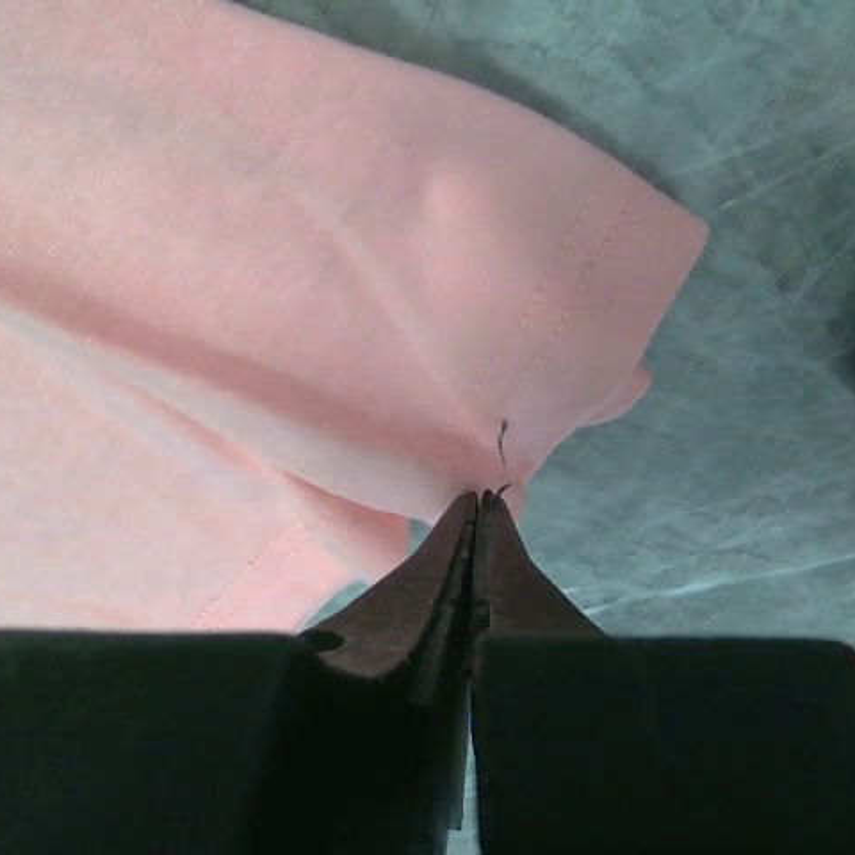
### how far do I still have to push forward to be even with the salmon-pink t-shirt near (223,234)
about 18 mm

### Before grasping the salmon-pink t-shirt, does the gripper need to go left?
yep

